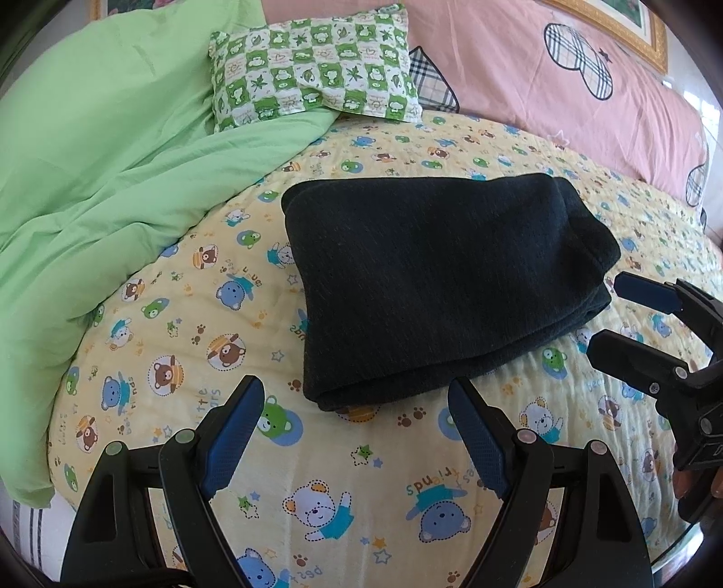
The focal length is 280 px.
Say how much deeper the point at x=382, y=283 sits than the point at x=347, y=390. [centimetres] -> about 2.3 cm
Length of the straight line joining the point at x=382, y=283 and the point at x=211, y=147? [centimetres] -> about 31.5 cm
The point at x=253, y=450 vs the point at x=211, y=147: is the first one farther from the camera? Write 1 for yes and 0 for no. -> 0
Say the depth of the point at x=451, y=530. [centimetres] -> about 10.6 cm
What distance is the point at x=218, y=321 from the camera at? [centimetres] -> about 19.8 cm
Distance of the point at x=413, y=246 from the lens? [centimetres] -> about 16.4 cm
